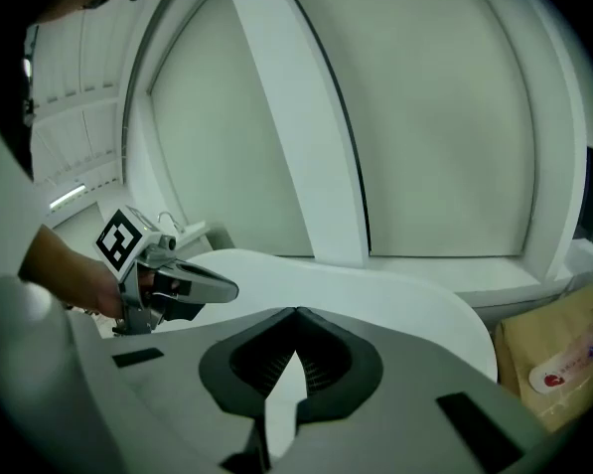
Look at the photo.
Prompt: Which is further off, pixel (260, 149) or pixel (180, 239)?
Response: pixel (180, 239)

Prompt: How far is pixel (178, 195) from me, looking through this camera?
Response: 1397 millimetres

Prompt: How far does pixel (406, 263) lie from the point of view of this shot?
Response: 611 millimetres

